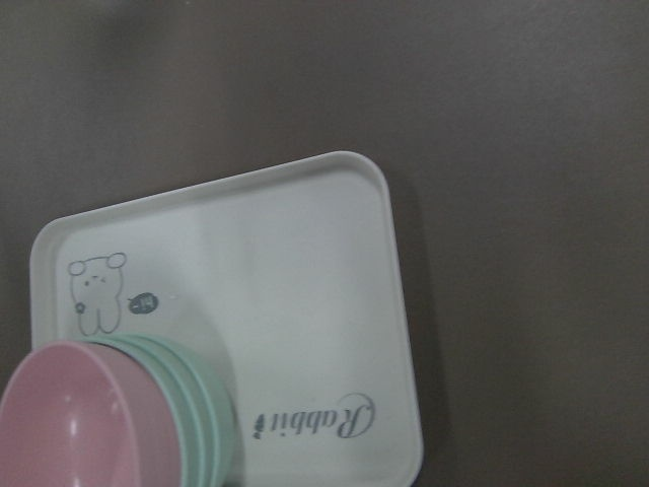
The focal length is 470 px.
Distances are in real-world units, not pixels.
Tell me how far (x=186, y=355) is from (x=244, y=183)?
12.6 cm

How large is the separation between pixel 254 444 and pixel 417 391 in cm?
11.9

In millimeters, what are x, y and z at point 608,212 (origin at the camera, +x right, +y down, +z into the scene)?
(162, -17, 268)

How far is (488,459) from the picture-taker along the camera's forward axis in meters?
0.274

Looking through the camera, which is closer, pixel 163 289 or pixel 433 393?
pixel 433 393

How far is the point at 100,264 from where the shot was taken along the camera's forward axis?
375 mm

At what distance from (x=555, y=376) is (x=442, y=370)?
0.063m

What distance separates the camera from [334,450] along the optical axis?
30.2 cm

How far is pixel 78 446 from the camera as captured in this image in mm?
321

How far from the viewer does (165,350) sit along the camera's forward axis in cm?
29.9

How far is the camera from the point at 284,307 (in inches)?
12.73

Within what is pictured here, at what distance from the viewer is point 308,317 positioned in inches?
12.47

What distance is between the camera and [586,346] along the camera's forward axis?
0.265 metres

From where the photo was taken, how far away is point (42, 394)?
0.309 metres

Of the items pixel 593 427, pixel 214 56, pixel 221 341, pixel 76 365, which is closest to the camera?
pixel 593 427

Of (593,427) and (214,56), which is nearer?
(593,427)

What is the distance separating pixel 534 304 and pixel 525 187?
7.0cm

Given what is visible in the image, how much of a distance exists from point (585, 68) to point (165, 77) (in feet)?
0.978

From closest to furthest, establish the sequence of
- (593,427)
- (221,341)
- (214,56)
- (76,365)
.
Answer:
(593,427) < (76,365) < (221,341) < (214,56)

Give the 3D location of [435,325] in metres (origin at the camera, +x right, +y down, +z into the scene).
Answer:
(0.068, 0.052, 0.291)

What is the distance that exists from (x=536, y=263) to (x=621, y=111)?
10.0 cm

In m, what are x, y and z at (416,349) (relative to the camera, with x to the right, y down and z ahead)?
(0.056, 0.067, 0.293)

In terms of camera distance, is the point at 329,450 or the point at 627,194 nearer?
the point at 627,194
